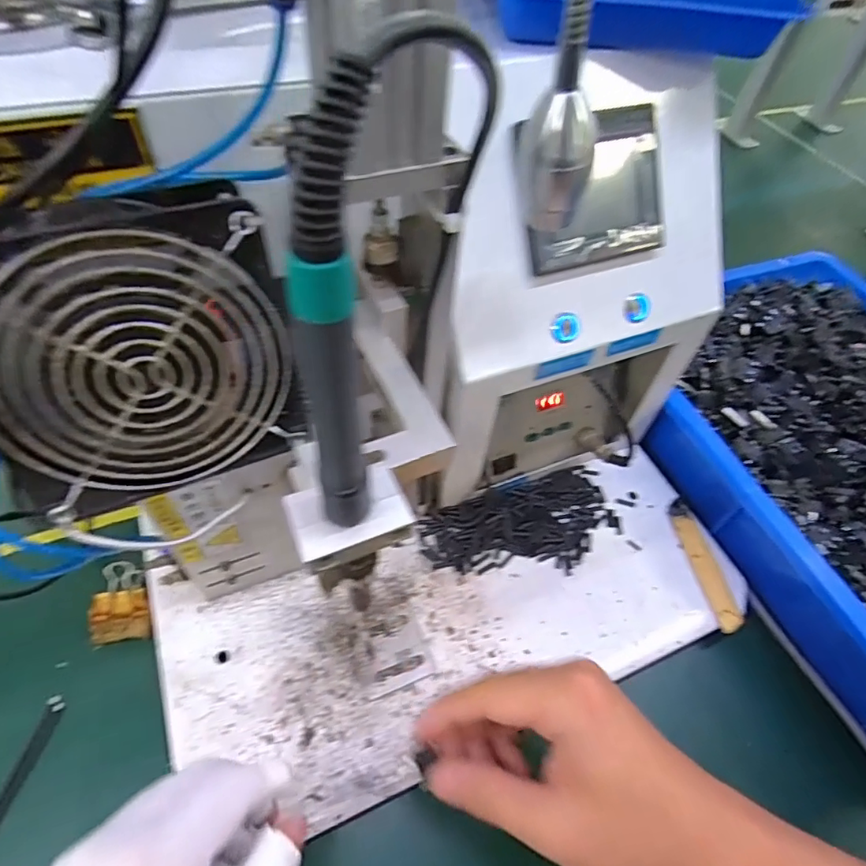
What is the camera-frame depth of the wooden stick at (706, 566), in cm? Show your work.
Edges: (675, 501), (736, 631)
Real size across the line of sight ≈ 10.9 cm
Size in the image = √((736 − 675)² + (631 − 501)²) = 144 px
Focal length ≈ 540 px
Distance = focal length × real size ÷ size in the image = 540 × 10.9 ÷ 144 = 40.9 cm
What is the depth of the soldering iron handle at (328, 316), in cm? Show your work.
Edges: (334, 58), (331, 523)
Real size across the line of sight ≈ 12.0 cm
Size in the image = √((334 − 331)² + (523 − 58)²) = 465 px
Distance = focal length × real size ÷ size in the image = 540 × 12.0 ÷ 465 = 13.9 cm
